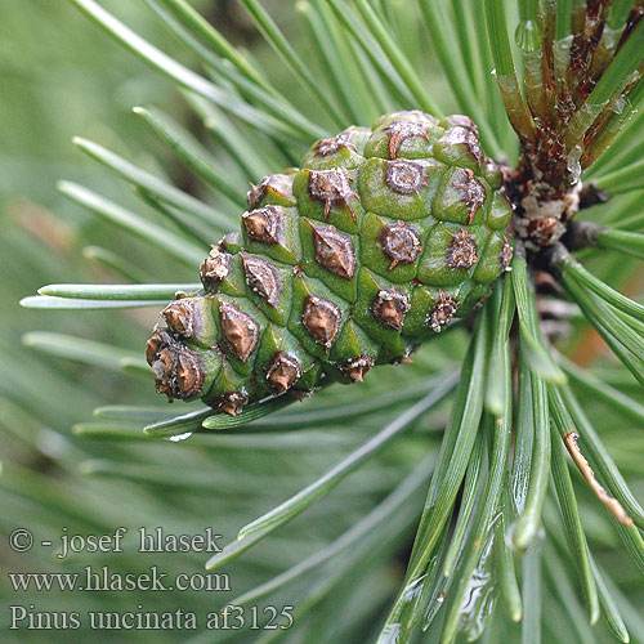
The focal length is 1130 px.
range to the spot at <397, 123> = 119 millimeters
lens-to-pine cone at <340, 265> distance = 112 millimeters
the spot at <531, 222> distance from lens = 127 millimeters
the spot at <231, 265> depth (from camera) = 114 millimeters
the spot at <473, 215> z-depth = 116 millimeters
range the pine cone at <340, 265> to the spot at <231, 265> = 11 millimeters
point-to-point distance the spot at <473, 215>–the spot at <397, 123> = 13 millimeters
